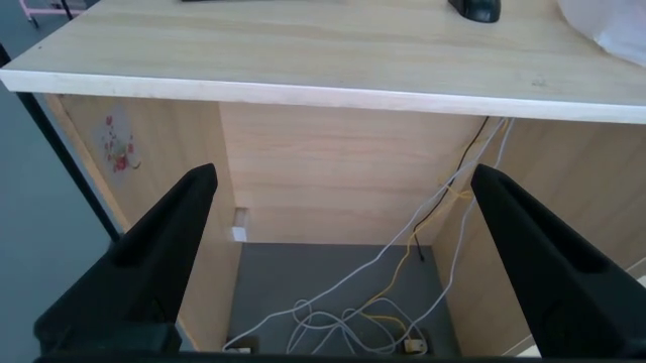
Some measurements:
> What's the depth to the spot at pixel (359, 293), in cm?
120.3 cm.
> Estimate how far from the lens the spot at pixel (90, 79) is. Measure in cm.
28.5 cm.
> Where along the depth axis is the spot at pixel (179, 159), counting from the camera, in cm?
60.6 cm.
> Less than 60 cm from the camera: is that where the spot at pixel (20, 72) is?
Yes.
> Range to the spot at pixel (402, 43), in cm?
36.9 cm.
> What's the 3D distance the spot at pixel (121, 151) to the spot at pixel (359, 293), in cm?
95.6 cm.
